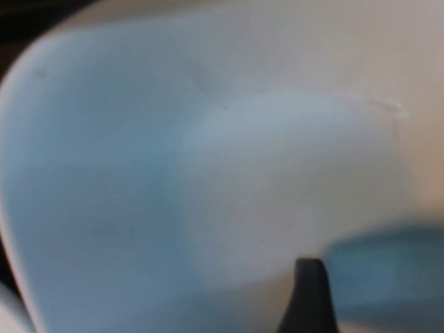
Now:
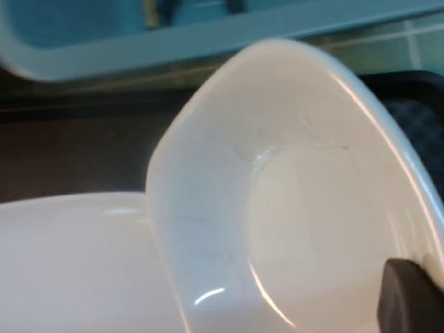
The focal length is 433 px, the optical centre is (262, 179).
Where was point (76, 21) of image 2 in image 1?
out of view
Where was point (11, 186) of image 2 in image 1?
out of view
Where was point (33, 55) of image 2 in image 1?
out of view
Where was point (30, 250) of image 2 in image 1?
out of view
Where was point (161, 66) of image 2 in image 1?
out of view
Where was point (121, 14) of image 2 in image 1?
out of view
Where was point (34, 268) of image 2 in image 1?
out of view
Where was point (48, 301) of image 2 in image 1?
out of view
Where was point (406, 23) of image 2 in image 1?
out of view
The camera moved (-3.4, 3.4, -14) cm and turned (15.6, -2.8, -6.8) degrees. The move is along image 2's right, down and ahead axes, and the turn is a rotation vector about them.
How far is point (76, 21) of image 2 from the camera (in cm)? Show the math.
Same point in image 1: out of view, so can't triangulate
Estimated depth ≈ 23.7 cm
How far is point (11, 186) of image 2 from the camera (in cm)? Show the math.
Same point in image 1: out of view, so can't triangulate
Estimated depth ≈ 28.7 cm
